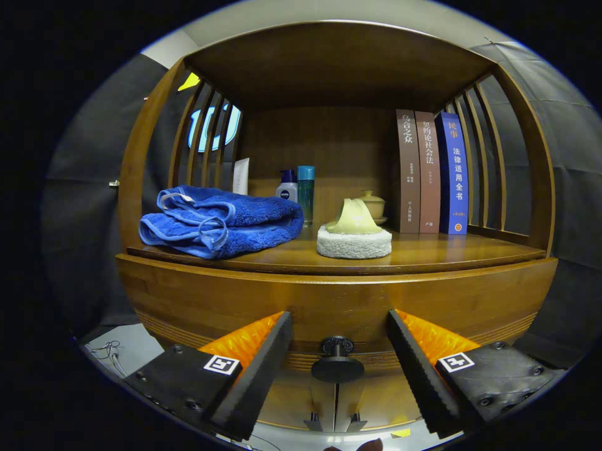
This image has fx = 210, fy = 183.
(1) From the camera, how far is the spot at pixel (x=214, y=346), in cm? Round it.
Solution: around 9 cm
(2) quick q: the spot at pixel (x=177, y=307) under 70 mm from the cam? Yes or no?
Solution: no
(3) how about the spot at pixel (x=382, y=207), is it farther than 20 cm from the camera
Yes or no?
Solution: yes
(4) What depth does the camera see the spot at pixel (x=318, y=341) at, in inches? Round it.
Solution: around 5 in
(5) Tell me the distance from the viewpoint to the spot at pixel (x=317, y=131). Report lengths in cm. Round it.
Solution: around 48 cm
